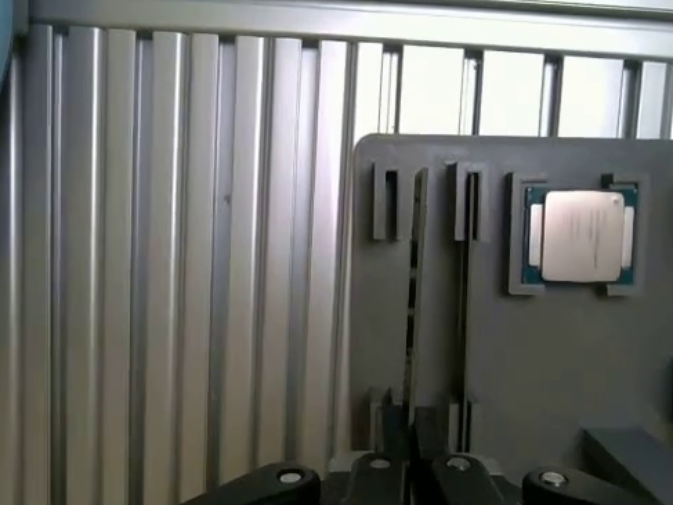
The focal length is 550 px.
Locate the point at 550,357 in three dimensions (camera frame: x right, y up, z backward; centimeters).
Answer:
(10.6, -5.2, -26.3)

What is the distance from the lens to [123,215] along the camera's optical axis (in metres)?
0.272

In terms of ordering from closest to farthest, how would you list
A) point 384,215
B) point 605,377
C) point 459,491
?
point 459,491 < point 384,215 < point 605,377

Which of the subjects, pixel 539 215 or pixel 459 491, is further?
pixel 539 215

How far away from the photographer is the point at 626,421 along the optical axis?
0.264 metres

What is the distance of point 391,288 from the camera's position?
0.264 meters

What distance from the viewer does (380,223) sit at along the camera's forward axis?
0.242m

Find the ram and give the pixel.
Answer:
(413,292)

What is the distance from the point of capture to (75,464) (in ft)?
0.914

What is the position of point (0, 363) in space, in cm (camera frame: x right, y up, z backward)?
(-16.8, -5.6, -27.6)

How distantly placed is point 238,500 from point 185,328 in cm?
19.2

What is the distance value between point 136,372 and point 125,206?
0.274ft

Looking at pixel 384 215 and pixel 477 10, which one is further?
pixel 477 10

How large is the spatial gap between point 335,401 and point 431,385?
1.97 inches

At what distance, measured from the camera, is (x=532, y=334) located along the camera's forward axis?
0.262 meters

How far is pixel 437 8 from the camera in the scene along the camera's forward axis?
264 millimetres

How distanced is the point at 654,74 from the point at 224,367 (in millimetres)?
260

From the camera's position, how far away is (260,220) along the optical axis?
272mm

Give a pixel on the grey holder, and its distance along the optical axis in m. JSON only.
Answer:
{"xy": [570, 383], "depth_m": 0.264}
